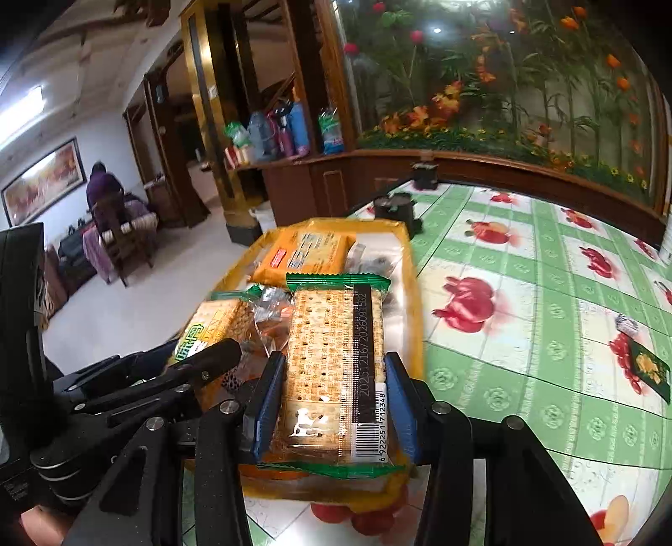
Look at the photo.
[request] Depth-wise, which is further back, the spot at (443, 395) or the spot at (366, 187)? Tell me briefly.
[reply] I'd go with the spot at (366, 187).
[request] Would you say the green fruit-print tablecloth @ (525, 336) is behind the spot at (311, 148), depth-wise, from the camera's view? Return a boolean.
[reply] False
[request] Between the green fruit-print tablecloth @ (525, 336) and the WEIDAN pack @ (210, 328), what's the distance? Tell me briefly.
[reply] Close to 26.6 centimeters.
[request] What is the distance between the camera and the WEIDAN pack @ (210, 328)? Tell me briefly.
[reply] It's 16.4 centimeters away.
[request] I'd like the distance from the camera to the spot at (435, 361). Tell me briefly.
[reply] 19.4 centimeters or so.
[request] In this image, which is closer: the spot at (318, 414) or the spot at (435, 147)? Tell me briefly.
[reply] Closer: the spot at (318, 414)
